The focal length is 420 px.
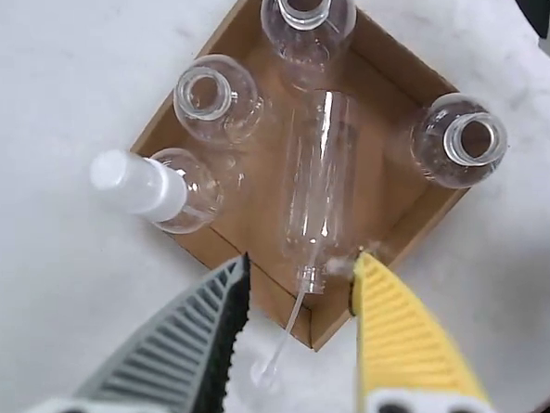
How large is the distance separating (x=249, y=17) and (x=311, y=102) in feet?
0.21

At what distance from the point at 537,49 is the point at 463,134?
0.486 ft

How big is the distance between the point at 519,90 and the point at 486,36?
0.131 feet

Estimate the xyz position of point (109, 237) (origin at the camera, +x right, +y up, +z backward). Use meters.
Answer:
(-0.118, -0.022, -0.303)

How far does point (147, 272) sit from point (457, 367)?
254 mm

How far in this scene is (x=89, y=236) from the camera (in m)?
0.30

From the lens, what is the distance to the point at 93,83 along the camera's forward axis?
11.55 inches

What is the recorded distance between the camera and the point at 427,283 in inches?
11.04

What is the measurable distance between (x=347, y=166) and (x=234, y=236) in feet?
0.30

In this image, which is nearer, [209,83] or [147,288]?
[209,83]

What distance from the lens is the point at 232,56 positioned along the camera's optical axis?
0.848 feet

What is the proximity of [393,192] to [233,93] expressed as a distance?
143mm

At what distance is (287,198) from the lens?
0.29 metres

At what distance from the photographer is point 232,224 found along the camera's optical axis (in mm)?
292

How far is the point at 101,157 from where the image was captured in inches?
5.52

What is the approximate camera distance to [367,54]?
26.1cm

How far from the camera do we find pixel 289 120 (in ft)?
0.92

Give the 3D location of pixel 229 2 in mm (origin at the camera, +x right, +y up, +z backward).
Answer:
(-30, 136, -279)

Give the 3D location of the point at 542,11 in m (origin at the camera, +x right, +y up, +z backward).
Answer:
(0.099, 0.072, -0.152)

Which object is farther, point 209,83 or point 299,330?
point 299,330
